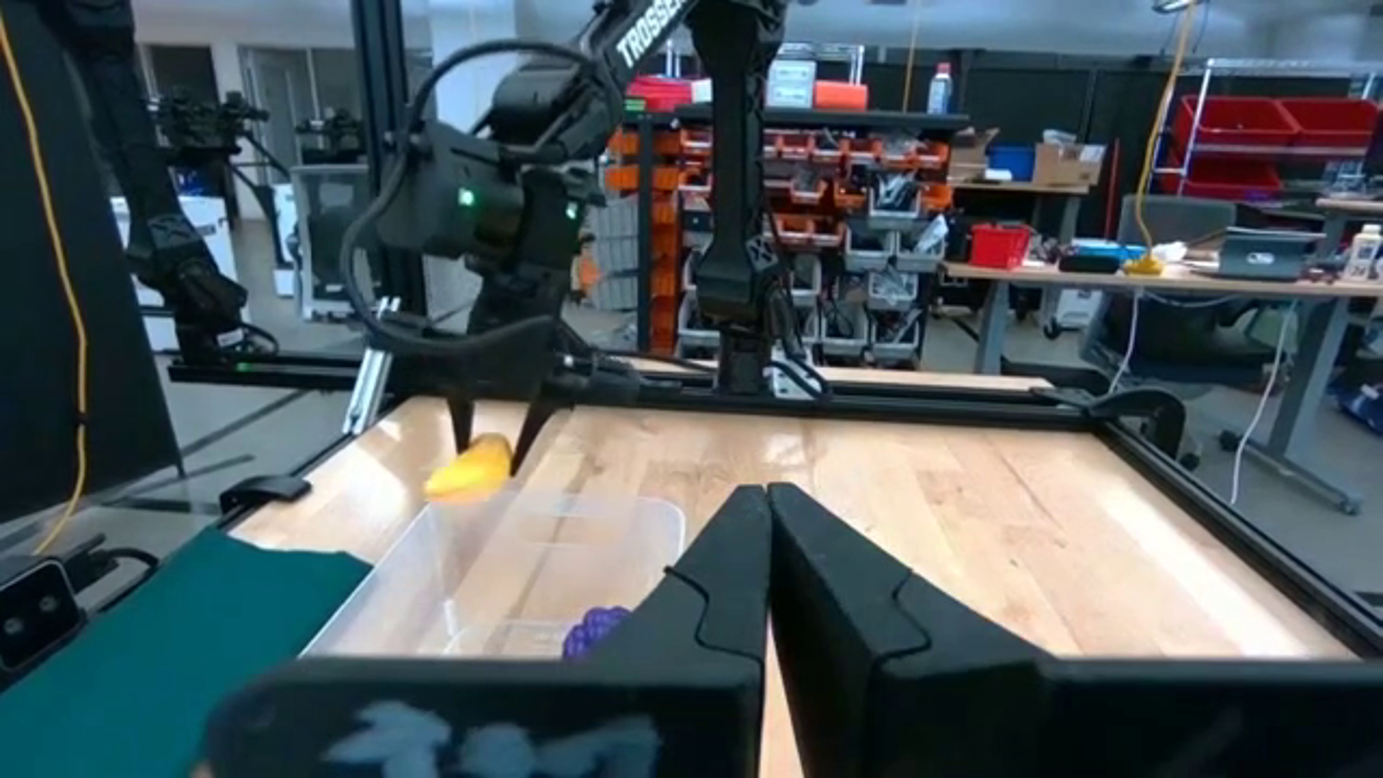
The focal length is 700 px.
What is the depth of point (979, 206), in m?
3.546
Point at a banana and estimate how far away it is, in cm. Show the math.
Pixel: (472, 470)
Edges: (443, 500), (511, 443)
Span in pixels = √((511 - 443)² + (500 - 443)²) = 89 px
Actual span ≈ 6.3 cm
Depth = focal length · actual span / span in pixels = 700 · 6.3 / 89 = 49.6 cm
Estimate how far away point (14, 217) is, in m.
1.871
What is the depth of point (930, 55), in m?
3.575
